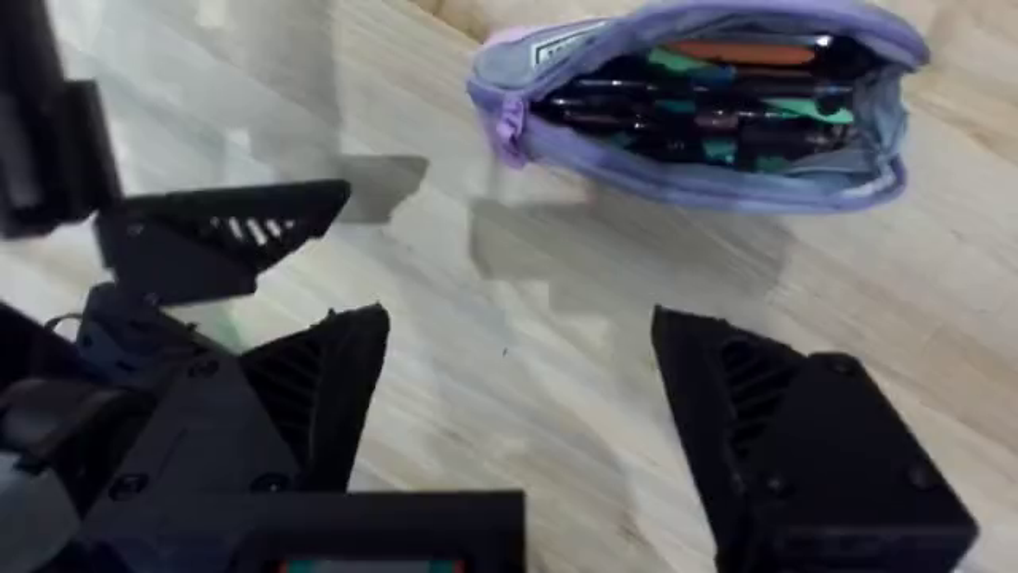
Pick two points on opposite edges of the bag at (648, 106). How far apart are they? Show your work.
Real size ≈ 20.7 cm
Opposite edges: (476, 106), (902, 106)
Size in the image = 902 − 476 = 426 px
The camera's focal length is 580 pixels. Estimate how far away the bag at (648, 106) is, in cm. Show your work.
Depth = focal length × real size / size in the image = 580 × 20.7 / 426 = 28.2 cm
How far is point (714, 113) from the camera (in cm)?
31.0
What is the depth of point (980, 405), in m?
0.366
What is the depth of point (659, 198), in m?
0.273
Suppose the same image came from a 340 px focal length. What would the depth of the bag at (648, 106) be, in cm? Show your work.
Depth = focal length × real size / size in the image = 340 × 20.7 / 426 = 16.5 cm
